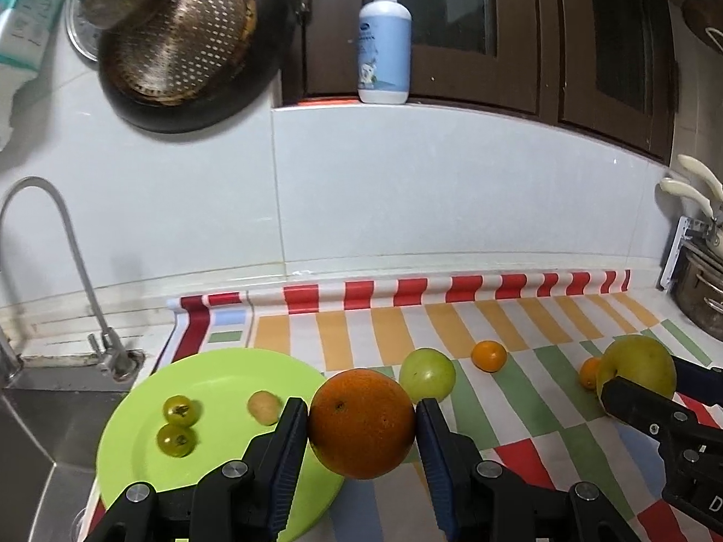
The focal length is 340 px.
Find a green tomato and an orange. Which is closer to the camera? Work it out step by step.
Green tomato: at (427, 375), depth ~ 27.5 cm
Orange: at (360, 422), depth ~ 10.7 cm
Compare the depths: 10.7 < 27.5
Answer: orange
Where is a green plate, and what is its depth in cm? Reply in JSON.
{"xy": [221, 380], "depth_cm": 30.5}
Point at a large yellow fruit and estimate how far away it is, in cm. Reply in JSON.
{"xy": [636, 358], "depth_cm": 12.4}
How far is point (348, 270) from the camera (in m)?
0.421
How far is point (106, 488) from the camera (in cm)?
17.8
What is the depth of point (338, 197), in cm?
36.7
